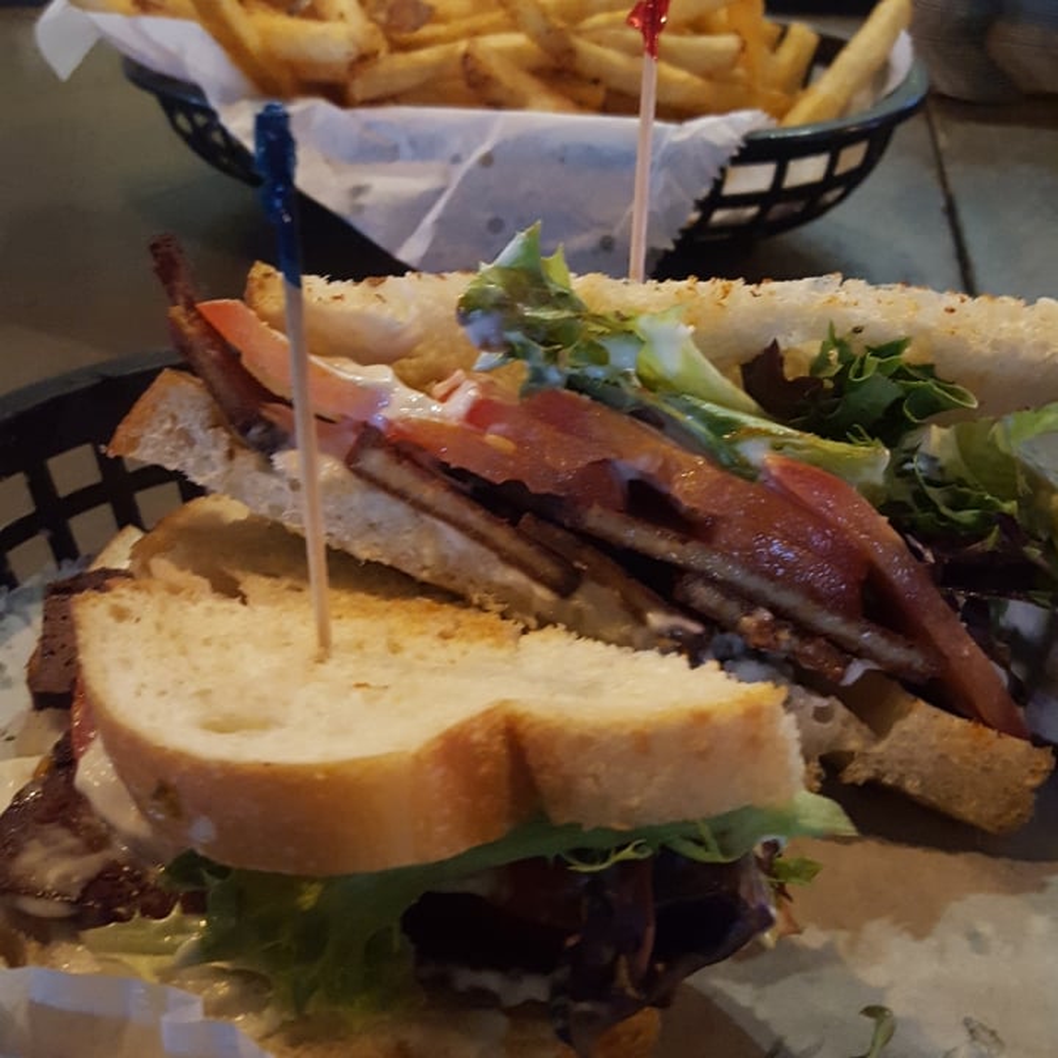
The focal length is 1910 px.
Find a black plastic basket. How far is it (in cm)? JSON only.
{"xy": [717, 204], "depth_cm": 46.7}
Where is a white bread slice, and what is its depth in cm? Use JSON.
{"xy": [393, 714], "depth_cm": 27.3}
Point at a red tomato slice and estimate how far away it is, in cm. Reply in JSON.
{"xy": [905, 591], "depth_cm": 32.0}
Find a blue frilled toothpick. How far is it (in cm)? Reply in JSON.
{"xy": [303, 412], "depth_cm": 26.1}
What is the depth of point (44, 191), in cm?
58.1
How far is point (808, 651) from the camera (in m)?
0.312
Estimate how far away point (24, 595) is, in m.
0.372
